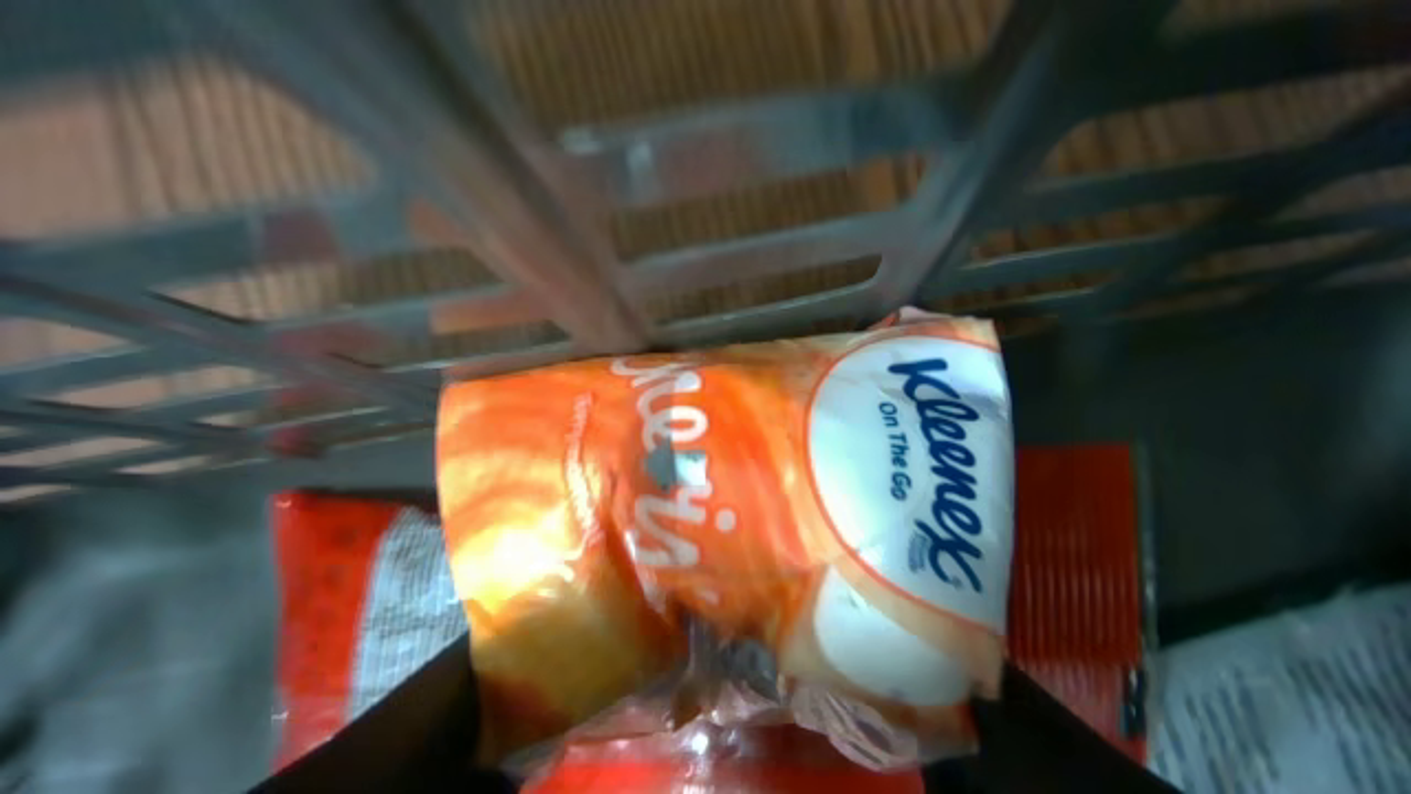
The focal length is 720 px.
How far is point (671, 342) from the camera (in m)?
0.093
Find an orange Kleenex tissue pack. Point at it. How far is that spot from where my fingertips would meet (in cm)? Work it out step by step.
Where the fingertips would meet: at (703, 651), depth ≈ 9.5 cm
Orange Kleenex tissue pack: at (728, 510), depth ≈ 7.7 cm
Forward = object depth − fingertip depth = 7.7 − 9.5 = -1.8 cm
Right of the fingertips ≈ 0.3 cm
Down from the fingertips ≈ -2.2 cm
Straight-line distance = √(forward² + right² + down²) = √((-1.8)² + 0.3² + (-2.2)²) = 2.9 cm
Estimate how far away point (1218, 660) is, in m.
0.135
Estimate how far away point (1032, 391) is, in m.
0.138
